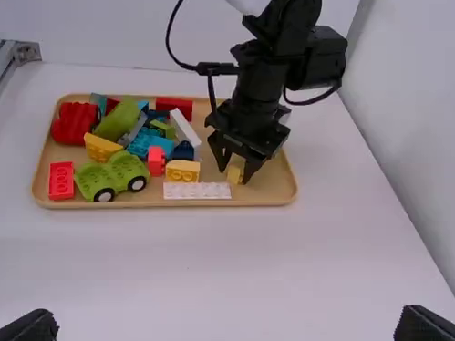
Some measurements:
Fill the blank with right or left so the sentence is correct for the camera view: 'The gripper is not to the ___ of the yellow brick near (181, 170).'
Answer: Left.
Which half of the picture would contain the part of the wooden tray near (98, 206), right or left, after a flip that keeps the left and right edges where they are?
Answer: Left.
